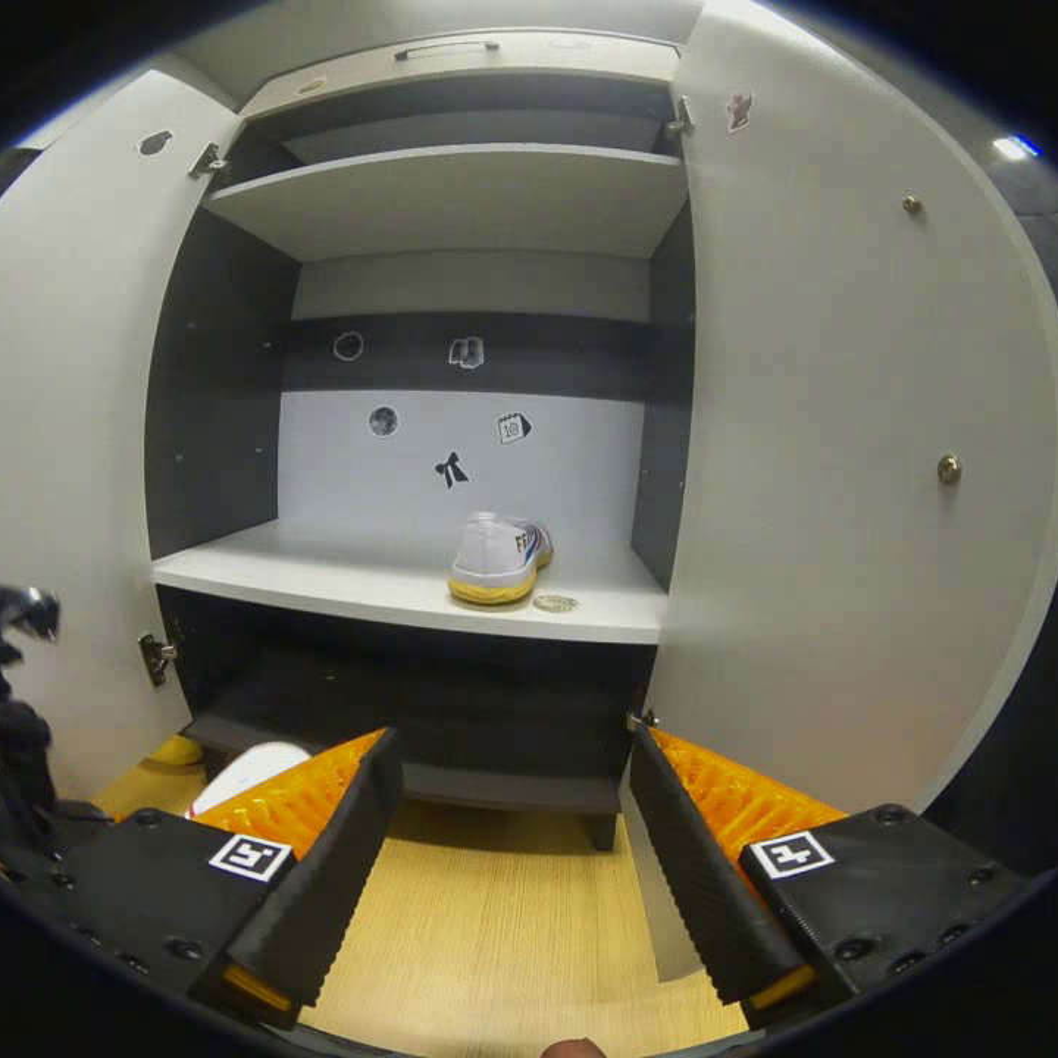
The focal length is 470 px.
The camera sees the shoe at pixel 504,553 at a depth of 35.3 cm.
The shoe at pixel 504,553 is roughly 6.4 cm across.
